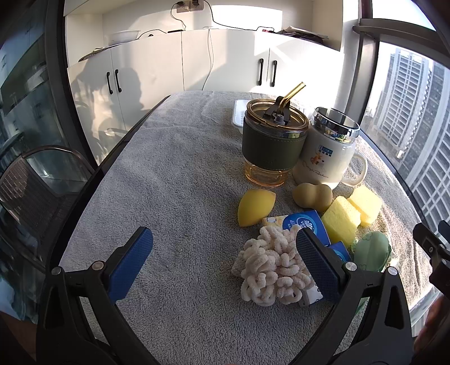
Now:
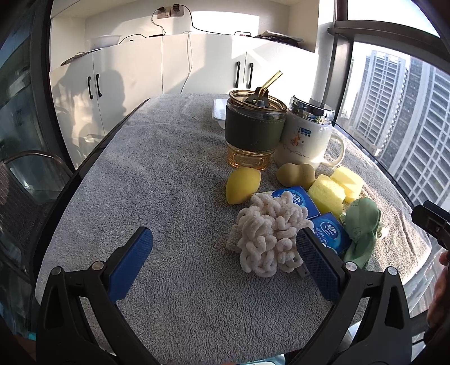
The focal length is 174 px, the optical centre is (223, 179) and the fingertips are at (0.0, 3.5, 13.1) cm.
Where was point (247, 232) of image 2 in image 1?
[250, 267]
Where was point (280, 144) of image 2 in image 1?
[299, 160]
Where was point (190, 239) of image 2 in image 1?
[198, 260]
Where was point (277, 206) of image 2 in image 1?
[283, 243]
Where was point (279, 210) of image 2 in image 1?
[286, 247]
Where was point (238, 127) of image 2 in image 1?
[255, 145]
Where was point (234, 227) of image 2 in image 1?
[241, 254]
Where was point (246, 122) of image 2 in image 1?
[264, 140]
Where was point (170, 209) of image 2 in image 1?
[181, 226]
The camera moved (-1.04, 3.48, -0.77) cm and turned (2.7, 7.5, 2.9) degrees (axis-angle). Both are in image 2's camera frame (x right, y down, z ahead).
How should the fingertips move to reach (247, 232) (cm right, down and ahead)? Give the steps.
Same point in image 1: (250, 267)
Lens distortion: too large to triangulate
Estimated depth ≈ 13.6 cm
Right of the camera ≈ 2.0 cm
Down from the camera ≈ 4.3 cm
From the fingertips = (right, down, depth) - fingertips = (2.0, 4.3, 13.6) - (0.0, 3.5, 13.1) = (2.0, 0.8, 0.5) cm
If I closed now, would that point be between the fingertips? yes
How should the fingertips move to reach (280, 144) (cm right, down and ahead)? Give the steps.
Same point in image 1: (299, 160)
Lens distortion: small
With the camera's turn undone = (299, 160) rotated by (-2.7, -7.5, -2.9) degrees = (272, 166)
Parallax in y = 166 - 144 = 22 px
Pixels from centre = 166 - 179 = -13 px
Depth = (focal length · move down - pixels from centre · move ahead) / parallax = (174 · 3.48 - (-13) · (-0.77)) / 22 = (605.52 - 10.01) / 22 = 595.51 / 22 = 27.1 cm
Right of the camera ≈ 9.4 cm
Down from the camera ≈ -5.8 cm
From the fingertips = (right, down, depth) - fingertips = (9.4, -5.8, 27.1) - (0.0, 3.5, 13.1) = (9.4, -9.3, 14.0) cm
If I closed now, would that point be between the fingertips? no
